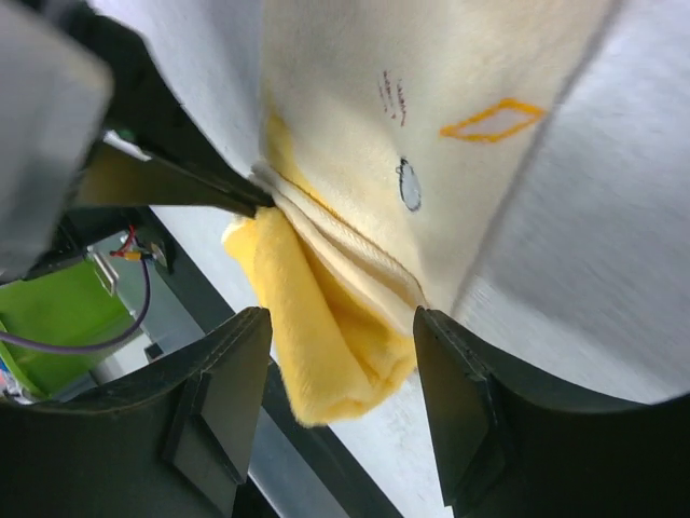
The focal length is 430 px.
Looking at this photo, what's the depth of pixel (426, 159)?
That's 15.2cm.
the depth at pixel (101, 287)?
116.4cm or so.
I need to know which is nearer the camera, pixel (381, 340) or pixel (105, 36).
It's pixel (105, 36).
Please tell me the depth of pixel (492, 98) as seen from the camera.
The depth is 12.4cm.
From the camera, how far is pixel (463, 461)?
Maybe 9.3cm.
